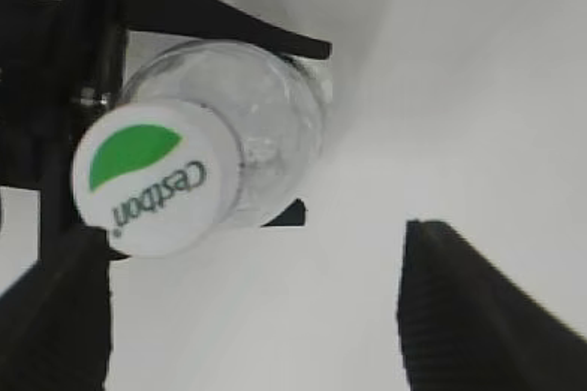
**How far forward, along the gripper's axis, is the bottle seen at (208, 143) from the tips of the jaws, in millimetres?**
20 millimetres

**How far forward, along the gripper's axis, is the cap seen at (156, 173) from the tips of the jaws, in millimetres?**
19 millimetres

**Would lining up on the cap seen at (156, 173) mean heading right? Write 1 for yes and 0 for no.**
0

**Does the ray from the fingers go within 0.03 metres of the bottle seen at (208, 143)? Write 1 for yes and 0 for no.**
1

